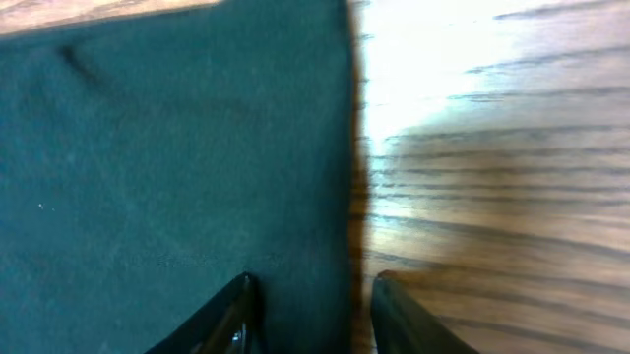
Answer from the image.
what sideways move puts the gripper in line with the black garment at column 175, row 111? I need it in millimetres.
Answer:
left 49 millimeters
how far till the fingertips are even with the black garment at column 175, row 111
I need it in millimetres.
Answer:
roughly 41 millimeters
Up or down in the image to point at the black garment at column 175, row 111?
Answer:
up
